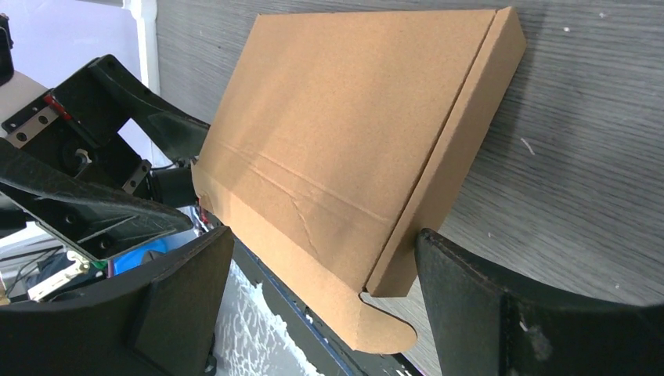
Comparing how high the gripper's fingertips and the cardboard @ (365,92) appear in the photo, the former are lower.
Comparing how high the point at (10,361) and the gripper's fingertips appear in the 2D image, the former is lower.
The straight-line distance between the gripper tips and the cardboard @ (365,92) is 0.074 m.
